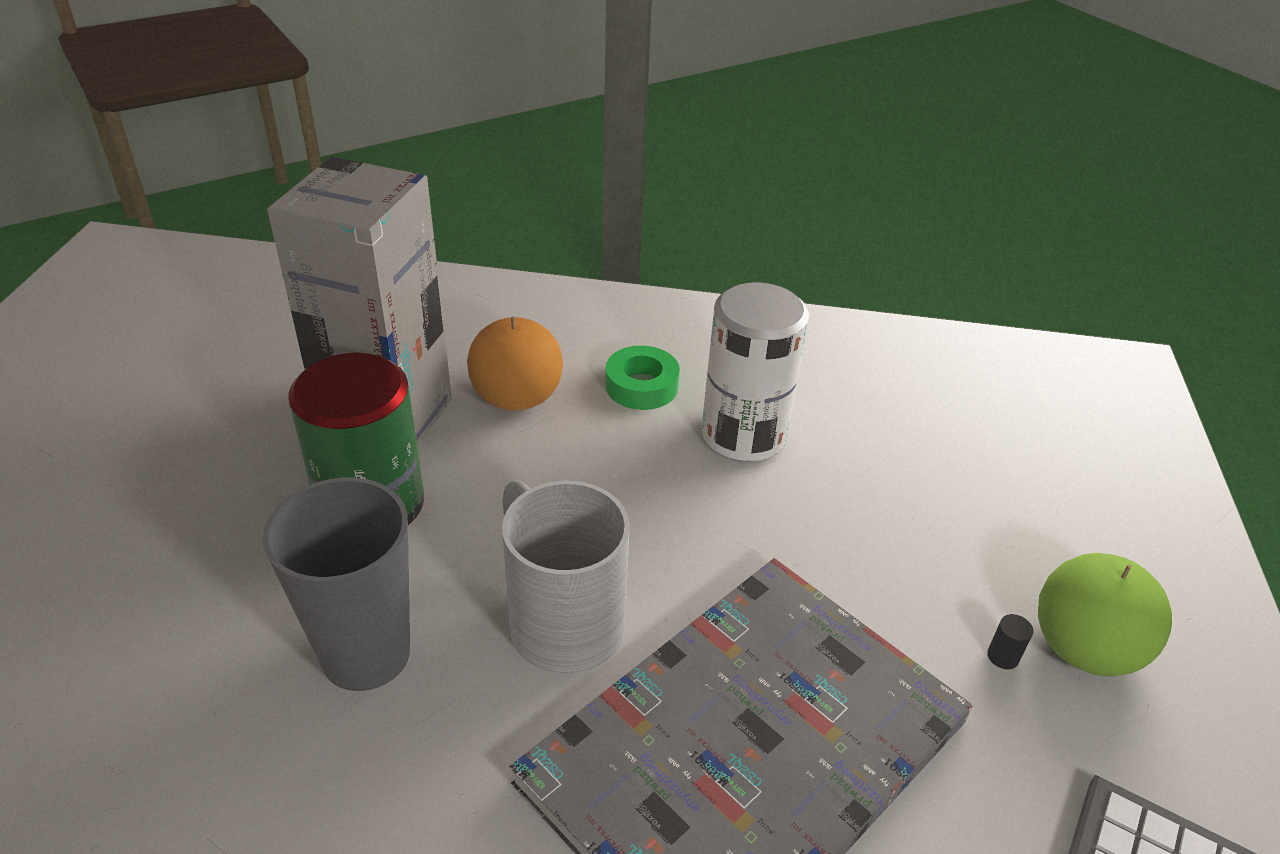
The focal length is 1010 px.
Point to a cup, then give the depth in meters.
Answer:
(359, 602), 0.536 meters

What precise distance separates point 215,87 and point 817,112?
71.17 inches

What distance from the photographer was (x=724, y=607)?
2.078ft

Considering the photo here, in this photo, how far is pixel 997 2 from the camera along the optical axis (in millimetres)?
3920

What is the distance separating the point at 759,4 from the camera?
331.3 cm

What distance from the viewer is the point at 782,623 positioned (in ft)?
2.053

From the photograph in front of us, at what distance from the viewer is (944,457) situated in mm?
773

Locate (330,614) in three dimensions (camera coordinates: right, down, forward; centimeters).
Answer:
(-16.5, 10.0, 53.8)

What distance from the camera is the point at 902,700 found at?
587 millimetres

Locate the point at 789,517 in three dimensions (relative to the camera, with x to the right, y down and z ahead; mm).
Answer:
(106, 64, 719)

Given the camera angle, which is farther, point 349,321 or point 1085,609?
point 349,321

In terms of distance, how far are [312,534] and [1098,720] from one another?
476mm

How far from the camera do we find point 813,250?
2538 millimetres

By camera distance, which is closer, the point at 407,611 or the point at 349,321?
the point at 407,611

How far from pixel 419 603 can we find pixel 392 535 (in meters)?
0.085

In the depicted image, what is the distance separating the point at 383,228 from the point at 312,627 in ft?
0.813

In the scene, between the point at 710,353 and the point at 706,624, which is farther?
the point at 710,353

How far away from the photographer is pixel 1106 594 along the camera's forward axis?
1.939 feet
